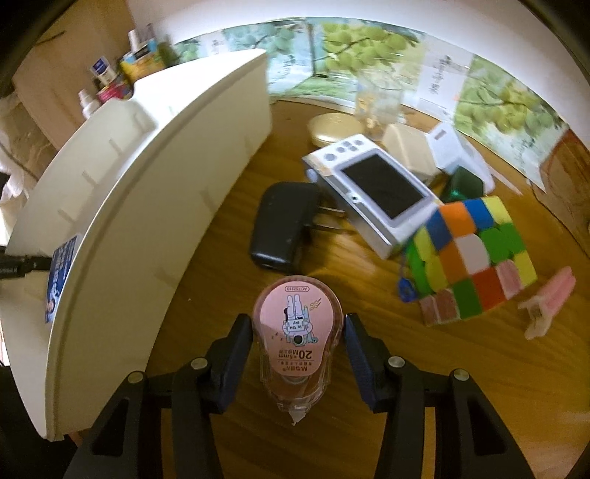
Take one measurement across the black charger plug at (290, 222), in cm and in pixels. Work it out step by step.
Actual size: about 5.9 cm
Edges: (252, 260), (322, 191)
Size in pixels = sqrt((322 - 252)^2 + (260 - 191)^2) = 98 px
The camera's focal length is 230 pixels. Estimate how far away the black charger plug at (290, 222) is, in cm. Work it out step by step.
Distance = focal length * actual size / size in pixels = 230 * 5.9 / 98 = 13.8 cm
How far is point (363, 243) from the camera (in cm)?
14.4
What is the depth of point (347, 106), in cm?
21.1
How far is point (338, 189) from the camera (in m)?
0.132
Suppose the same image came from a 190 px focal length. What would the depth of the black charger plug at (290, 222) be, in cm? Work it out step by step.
Distance = focal length * actual size / size in pixels = 190 * 5.9 / 98 = 11.4 cm
